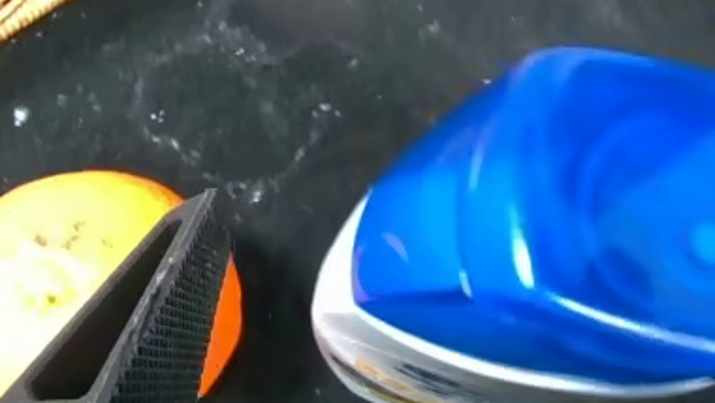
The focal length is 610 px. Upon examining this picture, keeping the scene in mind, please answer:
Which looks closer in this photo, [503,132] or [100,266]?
[503,132]

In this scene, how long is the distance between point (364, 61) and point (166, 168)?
0.290 feet

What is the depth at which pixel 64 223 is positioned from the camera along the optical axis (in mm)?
148

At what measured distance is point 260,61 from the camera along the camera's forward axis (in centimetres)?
24.8

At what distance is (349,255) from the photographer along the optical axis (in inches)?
3.52

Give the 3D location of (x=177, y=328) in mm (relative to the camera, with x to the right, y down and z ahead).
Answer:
(-28, 20, 99)

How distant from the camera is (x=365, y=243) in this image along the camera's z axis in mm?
82

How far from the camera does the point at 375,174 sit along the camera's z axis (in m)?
0.233

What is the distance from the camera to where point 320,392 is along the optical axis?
0.204 meters

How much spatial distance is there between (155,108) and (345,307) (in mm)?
172

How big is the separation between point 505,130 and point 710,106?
22mm

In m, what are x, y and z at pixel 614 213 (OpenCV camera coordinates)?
(0.024, 0.001, 0.055)

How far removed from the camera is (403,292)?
71 mm

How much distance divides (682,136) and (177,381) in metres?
0.081

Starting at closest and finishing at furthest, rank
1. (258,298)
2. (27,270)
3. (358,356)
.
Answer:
(358,356), (27,270), (258,298)

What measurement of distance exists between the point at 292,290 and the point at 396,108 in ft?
0.274

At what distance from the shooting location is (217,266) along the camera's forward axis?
0.119 meters

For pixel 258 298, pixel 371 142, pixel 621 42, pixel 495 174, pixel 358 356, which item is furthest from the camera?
pixel 621 42

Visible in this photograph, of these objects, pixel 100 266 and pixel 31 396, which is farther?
pixel 100 266

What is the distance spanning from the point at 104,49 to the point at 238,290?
128mm

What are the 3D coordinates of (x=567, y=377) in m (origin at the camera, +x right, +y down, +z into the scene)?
(0.024, 0.020, 0.066)

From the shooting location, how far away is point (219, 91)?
24.2 cm

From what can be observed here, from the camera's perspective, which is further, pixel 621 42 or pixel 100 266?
pixel 621 42
